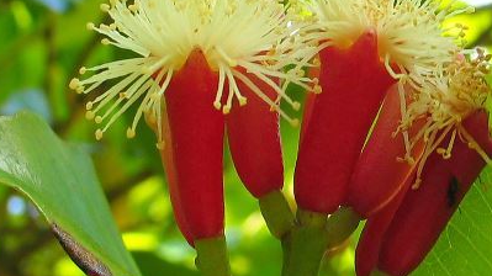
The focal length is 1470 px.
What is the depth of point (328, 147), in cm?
11.0
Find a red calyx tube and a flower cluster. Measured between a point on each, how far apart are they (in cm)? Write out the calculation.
Red calyx tube: at (197, 147), depth ≈ 11.2 cm
Flower cluster: at (352, 104), depth ≈ 11.1 cm
Gap across the image ≈ 1.2 cm
Depth gap = 11.2 - 11.1 = 0.1 cm
Distance = sqrt(gap across the image^2 + depth gap^2) = sqrt(1.2^2 + 0.1^2) = 1.2 cm
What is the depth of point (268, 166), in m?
0.11
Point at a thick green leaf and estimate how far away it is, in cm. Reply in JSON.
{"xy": [59, 201], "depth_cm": 11.6}
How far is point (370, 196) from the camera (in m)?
0.11
